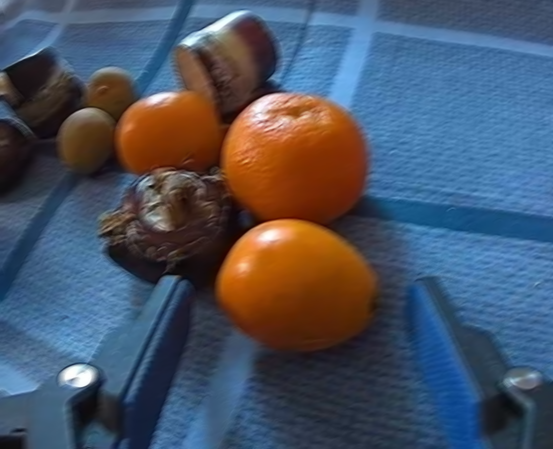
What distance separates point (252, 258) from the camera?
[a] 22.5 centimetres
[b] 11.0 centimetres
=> [b]
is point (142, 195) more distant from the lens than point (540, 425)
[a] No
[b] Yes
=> [b]
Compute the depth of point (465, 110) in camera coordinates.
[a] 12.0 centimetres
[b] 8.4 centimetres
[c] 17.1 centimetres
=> [c]
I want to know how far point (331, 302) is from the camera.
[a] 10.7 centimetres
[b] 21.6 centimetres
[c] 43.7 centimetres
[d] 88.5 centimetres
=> [a]
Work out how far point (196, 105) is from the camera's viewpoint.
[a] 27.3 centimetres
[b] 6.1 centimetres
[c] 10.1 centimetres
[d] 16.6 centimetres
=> [d]
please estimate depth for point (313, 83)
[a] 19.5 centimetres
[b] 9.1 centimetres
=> [a]
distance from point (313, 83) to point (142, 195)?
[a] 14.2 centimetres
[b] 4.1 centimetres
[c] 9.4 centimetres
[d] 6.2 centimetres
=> [c]
